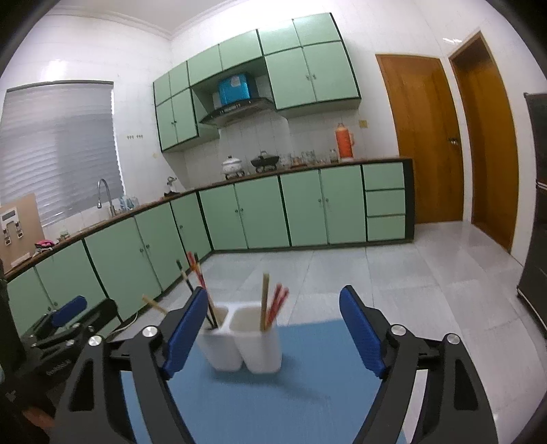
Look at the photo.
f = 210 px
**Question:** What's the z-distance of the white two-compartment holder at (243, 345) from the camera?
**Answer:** 29 cm

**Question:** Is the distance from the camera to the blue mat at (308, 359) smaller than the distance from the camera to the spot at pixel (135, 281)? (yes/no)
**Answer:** Yes

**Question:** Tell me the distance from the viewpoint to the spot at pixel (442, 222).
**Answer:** 190 cm

